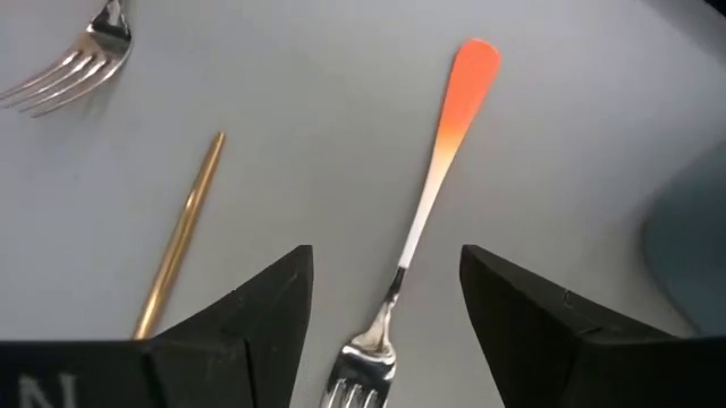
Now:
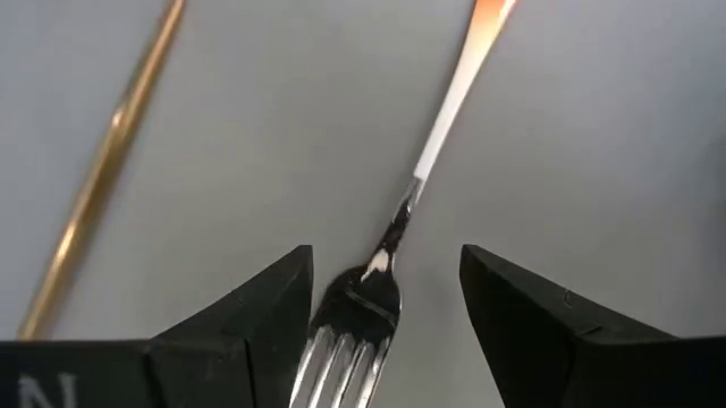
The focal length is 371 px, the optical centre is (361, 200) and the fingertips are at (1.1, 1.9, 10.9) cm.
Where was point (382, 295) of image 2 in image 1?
[380, 352]
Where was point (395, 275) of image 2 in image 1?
[390, 337]
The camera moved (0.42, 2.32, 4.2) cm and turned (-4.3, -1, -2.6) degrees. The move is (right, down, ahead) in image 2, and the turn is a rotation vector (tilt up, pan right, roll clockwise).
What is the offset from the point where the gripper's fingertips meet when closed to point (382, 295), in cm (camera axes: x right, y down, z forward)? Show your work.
Same point in image 1: (380, 352)
Lens distortion: small
With the camera's turn undone = (380, 352) rotated by (4.3, 1, 2.6) degrees = (380, 321)
Parallax in y = 321 − 295 = 26 px
Pixels from centre = 321 − 200 = 121 px
Depth = (focal length × move down − pixels from centre × move ahead) / parallax = (371 × 2.32 − 121 × 4.2) / 26 = (860.72 − 508.2) / 26 = 352.52 / 26 = 13.6 cm
Right of the camera = (x − centre x) × depth / focal length = (382 − 361) × 13.6 / 371 = 0.8 cm
Down from the camera = (y − centre y) × depth / focal length = (295 − 200) × 13.6 / 371 = 3.5 cm
Offset = (right, down, depth) − fingertips = (0.8, 3.5, 13.6) − (1.1, 1.9, 10.9) = (-0.3, 1.6, 2.7) cm
Between the fingers? no
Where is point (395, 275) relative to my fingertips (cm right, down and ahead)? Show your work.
Same point in image 1: (390, 337)
Lens distortion: small
With the camera's turn undone = (390, 337) rotated by (4.3, 1, 2.6) degrees = (390, 308)
Parallax in y = 308 − 275 = 33 px
Pixels from centre = 308 − 200 = 108 px
Depth = (focal length × move down − pixels from centre × move ahead) / parallax = (371 × 2.32 − 108 × 4.2) / 33 = (860.72 − 453.6) / 33 = 407.12 / 33 = 12.3 cm
Right of the camera = (x − centre x) × depth / focal length = (395 − 361) × 12.3 / 371 = 1.1 cm
Down from the camera = (y − centre y) × depth / focal length = (275 − 200) × 12.3 / 371 = 2.5 cm
Offset = (right, down, depth) − fingertips = (1.1, 2.5, 12.3) − (1.1, 1.9, 10.9) = (0.0, 0.6, 1.4) cm
Between the fingers? maybe
